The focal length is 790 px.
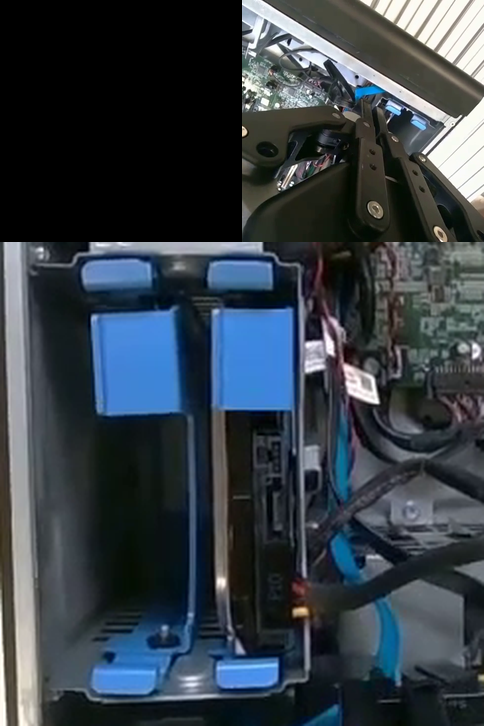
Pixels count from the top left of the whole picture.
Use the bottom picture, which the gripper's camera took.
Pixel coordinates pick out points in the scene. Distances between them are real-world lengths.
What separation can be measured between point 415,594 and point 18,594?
0.131 m

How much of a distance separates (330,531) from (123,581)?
114 millimetres

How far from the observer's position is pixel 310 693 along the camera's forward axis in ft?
0.696

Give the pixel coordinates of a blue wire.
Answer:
(388, 637)

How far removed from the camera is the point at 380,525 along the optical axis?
34.8 cm

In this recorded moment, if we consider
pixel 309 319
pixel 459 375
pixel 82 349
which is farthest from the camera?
pixel 459 375

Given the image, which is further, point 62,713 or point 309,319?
point 309,319

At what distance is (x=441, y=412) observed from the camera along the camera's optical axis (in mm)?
342

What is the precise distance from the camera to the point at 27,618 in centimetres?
20.0

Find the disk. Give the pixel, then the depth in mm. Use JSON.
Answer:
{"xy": [266, 521], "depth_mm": 211}

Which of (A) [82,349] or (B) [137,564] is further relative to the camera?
(B) [137,564]

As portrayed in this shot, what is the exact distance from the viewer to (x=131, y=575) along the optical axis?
0.328 meters

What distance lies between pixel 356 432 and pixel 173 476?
0.273 ft

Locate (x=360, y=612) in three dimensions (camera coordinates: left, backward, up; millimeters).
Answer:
(-40, -263, -43)

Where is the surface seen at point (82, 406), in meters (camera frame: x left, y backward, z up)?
(0.050, -0.254, 0.024)

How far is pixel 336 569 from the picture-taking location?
0.825 ft

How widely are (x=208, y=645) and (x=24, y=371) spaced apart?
0.094 metres

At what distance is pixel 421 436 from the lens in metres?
0.331

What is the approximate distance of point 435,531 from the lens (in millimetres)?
327

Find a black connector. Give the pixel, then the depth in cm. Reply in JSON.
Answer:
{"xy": [479, 683], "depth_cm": 16.6}
